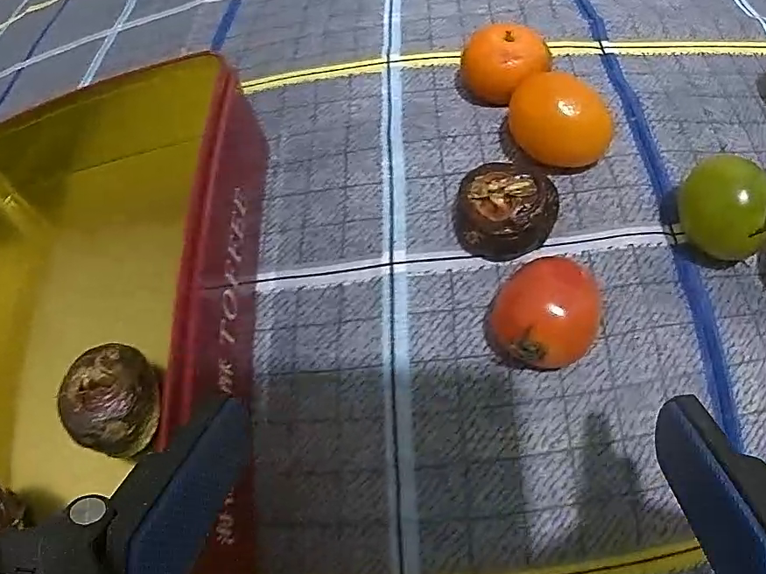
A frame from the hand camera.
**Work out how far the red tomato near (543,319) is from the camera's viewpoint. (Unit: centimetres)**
14.8 centimetres

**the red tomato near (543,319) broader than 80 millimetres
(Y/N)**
N

